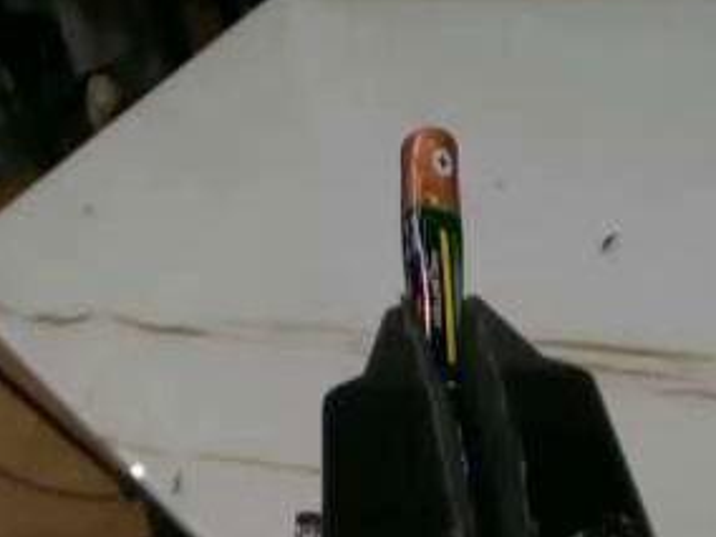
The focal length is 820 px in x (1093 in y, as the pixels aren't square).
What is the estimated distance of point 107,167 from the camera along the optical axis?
0.705m

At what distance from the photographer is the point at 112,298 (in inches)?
22.22

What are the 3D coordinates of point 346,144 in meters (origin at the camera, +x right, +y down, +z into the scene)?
(-0.009, -0.066, 0.606)

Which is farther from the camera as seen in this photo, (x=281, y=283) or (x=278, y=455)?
(x=281, y=283)

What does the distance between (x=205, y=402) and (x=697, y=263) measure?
268 mm

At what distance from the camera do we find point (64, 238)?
0.647 m

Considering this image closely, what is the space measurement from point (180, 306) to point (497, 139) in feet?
0.736

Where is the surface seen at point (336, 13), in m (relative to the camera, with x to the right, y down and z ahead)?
(-0.020, -0.176, 0.779)

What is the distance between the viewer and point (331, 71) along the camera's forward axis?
2.291ft

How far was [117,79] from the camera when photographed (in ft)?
7.867

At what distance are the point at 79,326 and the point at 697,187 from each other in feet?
1.290

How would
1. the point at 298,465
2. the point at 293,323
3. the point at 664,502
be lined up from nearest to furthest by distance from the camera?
1. the point at 664,502
2. the point at 298,465
3. the point at 293,323

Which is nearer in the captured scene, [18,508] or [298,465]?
[298,465]

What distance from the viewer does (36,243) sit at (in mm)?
647

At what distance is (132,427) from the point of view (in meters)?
0.463

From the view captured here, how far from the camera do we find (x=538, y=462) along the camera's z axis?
0.348 feet

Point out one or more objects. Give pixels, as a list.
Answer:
- thin flat wrapper [429, 228]

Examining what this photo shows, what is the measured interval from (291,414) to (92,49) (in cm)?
211.5
